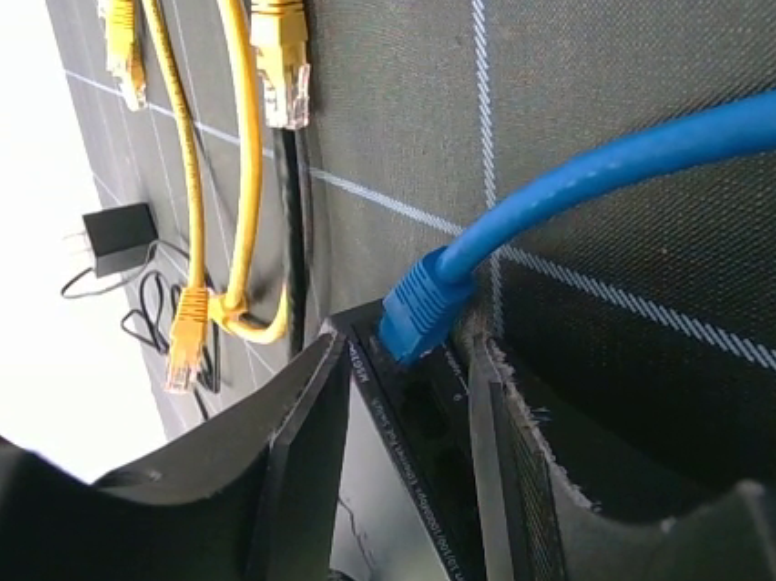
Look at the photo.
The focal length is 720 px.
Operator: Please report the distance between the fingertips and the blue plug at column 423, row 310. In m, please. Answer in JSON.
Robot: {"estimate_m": 0.015}
